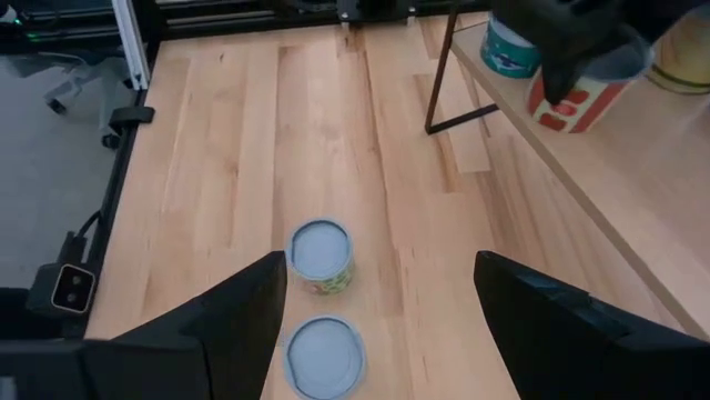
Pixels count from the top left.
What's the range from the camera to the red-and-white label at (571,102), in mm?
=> 262 millimetres
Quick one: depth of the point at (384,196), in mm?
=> 438 millimetres
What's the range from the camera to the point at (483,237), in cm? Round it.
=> 41 centimetres
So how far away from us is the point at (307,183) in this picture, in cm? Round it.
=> 45 centimetres
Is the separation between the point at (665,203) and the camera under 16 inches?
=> Yes
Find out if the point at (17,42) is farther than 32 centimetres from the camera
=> Yes
